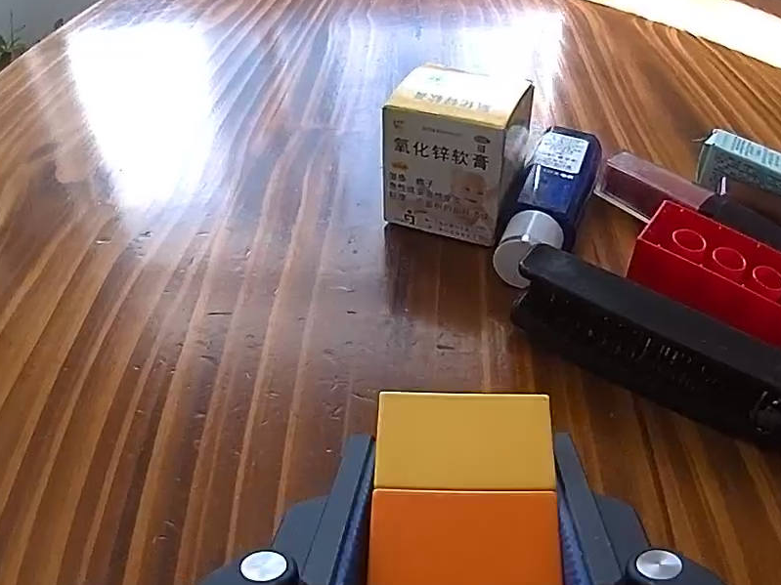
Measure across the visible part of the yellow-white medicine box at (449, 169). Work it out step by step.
True span ~ 6.2 cm
Endpoints: (439, 236), (465, 71)
Span in pixels = sqrt((465 - 439)**2 + (236 - 71)**2) = 167 px
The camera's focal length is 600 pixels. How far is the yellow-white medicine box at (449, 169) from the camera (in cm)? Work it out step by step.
Depth = focal length * true span / span in pixels = 600 * 6.2 / 167 = 22.3 cm
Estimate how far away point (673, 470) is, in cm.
15.6
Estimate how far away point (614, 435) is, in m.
0.165
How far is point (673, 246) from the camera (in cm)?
19.7
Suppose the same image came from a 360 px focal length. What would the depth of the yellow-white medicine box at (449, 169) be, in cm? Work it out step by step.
Depth = focal length * true span / span in pixels = 360 * 6.2 / 167 = 13.4 cm
